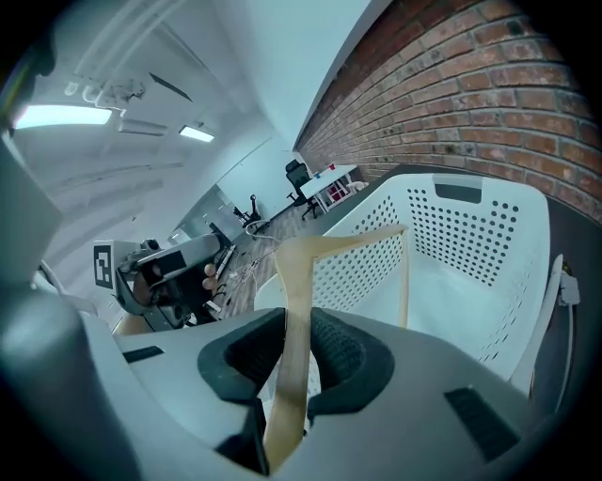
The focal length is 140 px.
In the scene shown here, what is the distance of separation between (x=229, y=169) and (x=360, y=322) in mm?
4638

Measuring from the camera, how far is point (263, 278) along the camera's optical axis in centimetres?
227.7

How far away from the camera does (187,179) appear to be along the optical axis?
3.566 metres

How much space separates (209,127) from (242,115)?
1.004m

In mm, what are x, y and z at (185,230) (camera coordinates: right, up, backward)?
(-4160, 281, -4430)

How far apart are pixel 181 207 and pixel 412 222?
562.6cm

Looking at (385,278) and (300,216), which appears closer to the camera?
(385,278)

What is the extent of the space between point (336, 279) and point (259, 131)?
448.8cm

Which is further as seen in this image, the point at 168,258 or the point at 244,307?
the point at 244,307

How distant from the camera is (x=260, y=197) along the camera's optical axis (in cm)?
424.8

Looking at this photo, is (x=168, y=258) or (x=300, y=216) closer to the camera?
(x=168, y=258)

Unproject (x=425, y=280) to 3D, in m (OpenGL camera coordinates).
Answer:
(0.288, -0.096, -0.254)

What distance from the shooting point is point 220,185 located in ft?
12.791

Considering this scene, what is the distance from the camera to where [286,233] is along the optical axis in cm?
318.0

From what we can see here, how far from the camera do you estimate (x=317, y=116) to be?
1259mm

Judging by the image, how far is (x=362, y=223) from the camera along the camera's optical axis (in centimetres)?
25.1

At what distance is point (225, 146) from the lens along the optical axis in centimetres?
336.9

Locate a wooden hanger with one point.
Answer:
[293,281]
